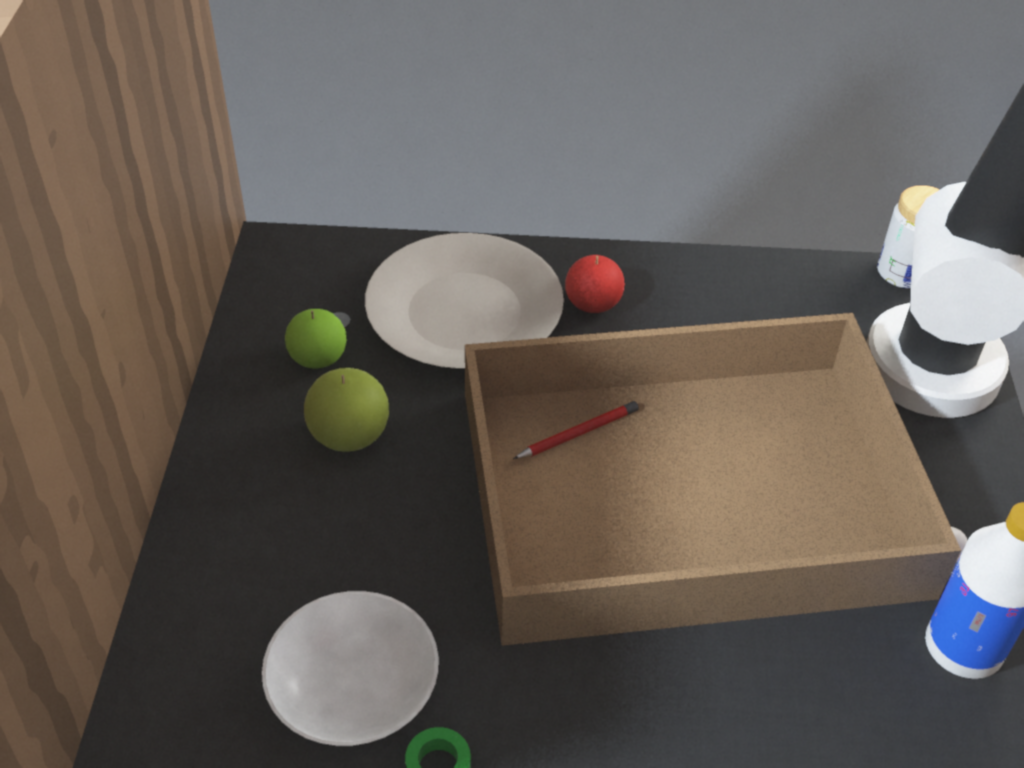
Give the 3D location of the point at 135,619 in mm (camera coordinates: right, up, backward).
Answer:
(-333, -208, -1125)

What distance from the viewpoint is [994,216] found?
45.56 inches

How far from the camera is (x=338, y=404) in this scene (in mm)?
1210

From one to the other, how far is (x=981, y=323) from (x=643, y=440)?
34.3 cm

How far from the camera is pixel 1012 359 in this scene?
253.8 centimetres

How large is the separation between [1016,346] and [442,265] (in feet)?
5.145

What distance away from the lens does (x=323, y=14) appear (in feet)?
11.090

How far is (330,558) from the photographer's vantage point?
46.22 inches

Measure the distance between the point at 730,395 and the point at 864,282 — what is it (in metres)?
0.252

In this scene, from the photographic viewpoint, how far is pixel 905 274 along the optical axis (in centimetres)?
142.2

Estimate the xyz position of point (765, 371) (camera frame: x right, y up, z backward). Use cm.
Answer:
(26.7, 1.3, -133.9)

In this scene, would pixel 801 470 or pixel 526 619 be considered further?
pixel 801 470

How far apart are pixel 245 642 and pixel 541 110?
2.197 meters

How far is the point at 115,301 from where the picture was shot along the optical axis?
1.073 metres

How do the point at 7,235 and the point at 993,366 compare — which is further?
the point at 993,366

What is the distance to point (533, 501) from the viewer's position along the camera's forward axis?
122.0 cm

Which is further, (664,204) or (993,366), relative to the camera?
(664,204)
